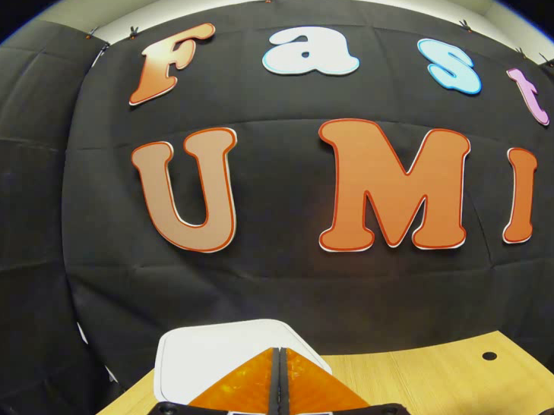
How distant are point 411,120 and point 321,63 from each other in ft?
0.91

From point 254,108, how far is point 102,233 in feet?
1.89

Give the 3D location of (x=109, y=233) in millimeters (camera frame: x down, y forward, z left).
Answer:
(71, 593, 493)

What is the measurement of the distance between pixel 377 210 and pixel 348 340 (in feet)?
1.43

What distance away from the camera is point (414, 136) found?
0.48 m

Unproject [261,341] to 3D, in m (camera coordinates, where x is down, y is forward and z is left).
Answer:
(0.253, 0.351, 0.028)

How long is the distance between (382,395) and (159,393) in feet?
1.80

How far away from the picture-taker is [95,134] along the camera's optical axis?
57.4 centimetres

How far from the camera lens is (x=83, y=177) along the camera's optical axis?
0.56 metres

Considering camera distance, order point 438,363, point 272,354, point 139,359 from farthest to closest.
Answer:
point 139,359
point 438,363
point 272,354

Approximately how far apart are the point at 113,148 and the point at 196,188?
1.096ft

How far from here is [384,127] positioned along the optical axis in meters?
0.50

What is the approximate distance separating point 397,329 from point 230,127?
30.01 inches

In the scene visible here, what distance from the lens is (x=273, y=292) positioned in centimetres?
57.9

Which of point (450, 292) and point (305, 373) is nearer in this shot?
point (305, 373)

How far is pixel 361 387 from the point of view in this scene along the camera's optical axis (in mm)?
443

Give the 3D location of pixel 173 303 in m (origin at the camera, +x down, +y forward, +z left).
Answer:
(0.317, 0.630, 0.313)

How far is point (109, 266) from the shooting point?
590 mm

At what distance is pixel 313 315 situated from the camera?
0.58 meters

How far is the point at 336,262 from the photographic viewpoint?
53.9 cm

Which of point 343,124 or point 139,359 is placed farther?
point 139,359

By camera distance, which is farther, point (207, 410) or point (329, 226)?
point (329, 226)

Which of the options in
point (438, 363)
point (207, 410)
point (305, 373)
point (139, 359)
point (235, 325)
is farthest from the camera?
point (139, 359)
